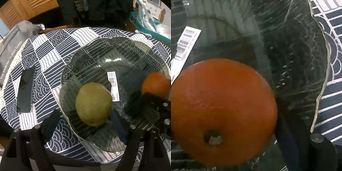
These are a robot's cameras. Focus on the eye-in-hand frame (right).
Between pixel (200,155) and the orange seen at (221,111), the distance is 30 millimetres.
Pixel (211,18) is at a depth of 191 millimetres.
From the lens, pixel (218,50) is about 184 millimetres away.
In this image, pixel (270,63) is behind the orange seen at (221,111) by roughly 94 millimetres.
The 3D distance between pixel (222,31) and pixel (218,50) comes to 22 millimetres.
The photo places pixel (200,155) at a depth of 90 millimetres.
